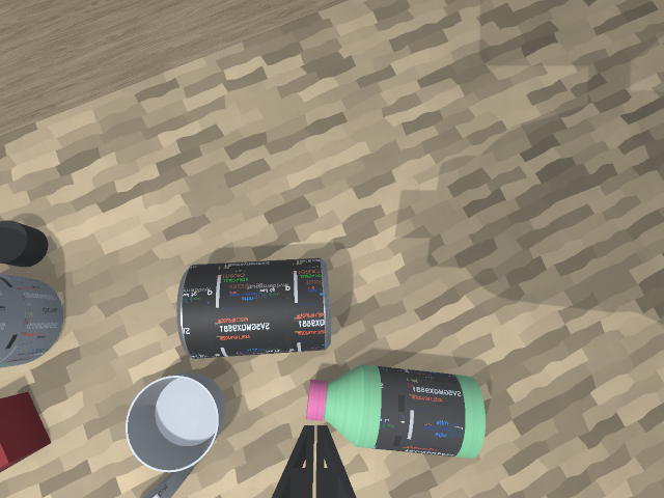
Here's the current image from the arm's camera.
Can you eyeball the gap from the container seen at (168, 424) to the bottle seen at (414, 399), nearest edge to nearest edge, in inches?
2.6
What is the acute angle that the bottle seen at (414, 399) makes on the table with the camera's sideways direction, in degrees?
6
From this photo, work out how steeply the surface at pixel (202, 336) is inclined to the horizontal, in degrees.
32
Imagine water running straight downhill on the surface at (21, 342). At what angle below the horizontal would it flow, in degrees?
90
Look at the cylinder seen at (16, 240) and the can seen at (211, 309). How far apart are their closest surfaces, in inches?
5.5
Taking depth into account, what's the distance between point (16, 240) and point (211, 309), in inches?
7.5
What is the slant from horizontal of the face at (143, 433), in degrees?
85
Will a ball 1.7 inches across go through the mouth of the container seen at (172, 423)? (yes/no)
Yes
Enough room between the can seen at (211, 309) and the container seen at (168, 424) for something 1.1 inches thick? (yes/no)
No
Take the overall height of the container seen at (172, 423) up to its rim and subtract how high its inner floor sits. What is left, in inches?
1.7
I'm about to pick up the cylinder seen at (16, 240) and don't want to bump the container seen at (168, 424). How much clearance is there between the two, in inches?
6.1
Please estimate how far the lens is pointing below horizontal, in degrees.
79
